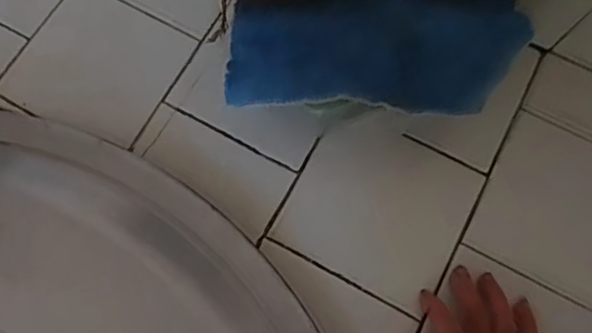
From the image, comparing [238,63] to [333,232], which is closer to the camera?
[238,63]

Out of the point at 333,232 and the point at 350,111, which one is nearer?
the point at 350,111

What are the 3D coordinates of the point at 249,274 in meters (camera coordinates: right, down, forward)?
(-0.040, 0.090, 0.467)

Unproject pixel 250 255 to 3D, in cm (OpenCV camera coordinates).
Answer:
(-4.0, 7.6, 47.5)

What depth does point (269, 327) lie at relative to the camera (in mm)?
452

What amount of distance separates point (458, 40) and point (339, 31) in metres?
0.095

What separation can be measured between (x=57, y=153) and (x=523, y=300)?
42.5 centimetres

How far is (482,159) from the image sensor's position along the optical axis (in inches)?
22.49

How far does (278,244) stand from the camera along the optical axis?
50.3 centimetres

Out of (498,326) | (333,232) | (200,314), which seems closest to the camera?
(200,314)

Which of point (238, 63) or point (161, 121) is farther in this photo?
point (161, 121)

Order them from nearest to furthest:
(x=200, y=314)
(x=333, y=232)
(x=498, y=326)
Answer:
(x=200, y=314)
(x=498, y=326)
(x=333, y=232)

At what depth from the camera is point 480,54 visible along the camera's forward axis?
1.576 feet

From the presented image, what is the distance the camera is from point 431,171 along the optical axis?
0.548m

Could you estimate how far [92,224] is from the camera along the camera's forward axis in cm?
45.2

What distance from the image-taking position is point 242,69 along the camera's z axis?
0.465 m

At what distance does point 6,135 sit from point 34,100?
12.2cm

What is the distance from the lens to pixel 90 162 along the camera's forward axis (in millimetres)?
479

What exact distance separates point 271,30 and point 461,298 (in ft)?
0.906

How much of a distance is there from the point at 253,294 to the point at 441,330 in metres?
0.154

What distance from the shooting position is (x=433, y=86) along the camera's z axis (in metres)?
0.477

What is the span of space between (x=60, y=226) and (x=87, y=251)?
33mm

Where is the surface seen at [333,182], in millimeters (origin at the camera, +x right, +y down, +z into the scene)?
(34, 16, 564)
